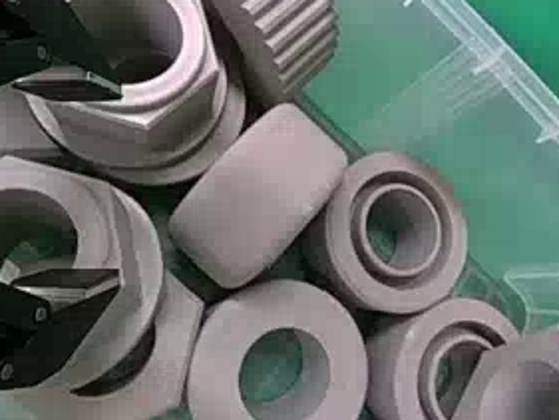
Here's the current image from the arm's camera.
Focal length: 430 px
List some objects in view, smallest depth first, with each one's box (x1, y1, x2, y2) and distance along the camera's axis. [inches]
- gray hex flanged nut: [169, 104, 348, 289], 7.9 in
- gray hex flanged nut: [12, 273, 203, 420], 8.0 in
- gray hex flanged nut: [187, 281, 368, 420], 9.0 in
- gray hex flanged nut: [366, 299, 517, 420], 9.7 in
- gray hex flanged nut: [304, 153, 467, 315], 10.9 in

